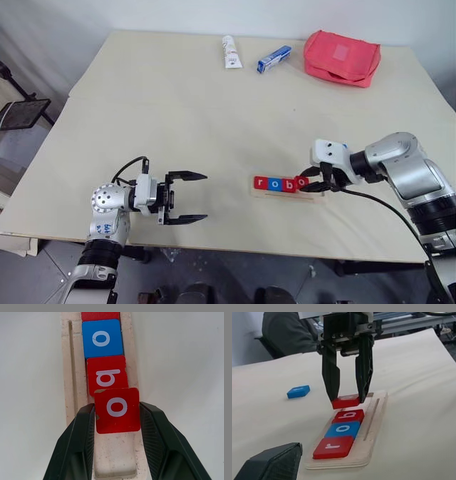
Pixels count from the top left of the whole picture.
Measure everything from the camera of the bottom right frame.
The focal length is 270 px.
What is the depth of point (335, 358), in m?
0.287
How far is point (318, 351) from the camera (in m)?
0.291
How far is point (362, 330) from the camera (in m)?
0.276
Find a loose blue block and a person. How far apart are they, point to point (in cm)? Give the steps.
Loose blue block: at (299, 393), depth ≈ 40.2 cm
Person: at (285, 320), depth ≈ 89.8 cm
Gap in the image plane ≈ 37.7 cm
Depth gap = 89.8 - 40.2 = 49.6 cm
Distance = √(gap in the image plane² + depth gap²) = √(37.7² + 49.6²) = 62.3 cm
